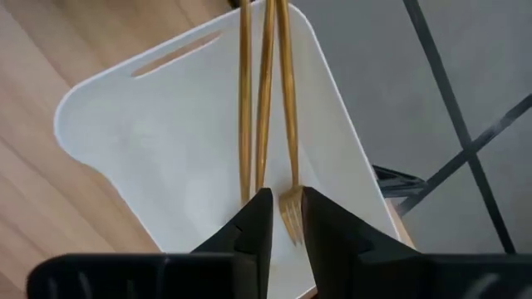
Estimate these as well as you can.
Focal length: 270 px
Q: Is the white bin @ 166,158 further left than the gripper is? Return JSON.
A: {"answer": true}
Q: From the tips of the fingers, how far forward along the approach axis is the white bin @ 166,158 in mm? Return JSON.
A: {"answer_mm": 96}
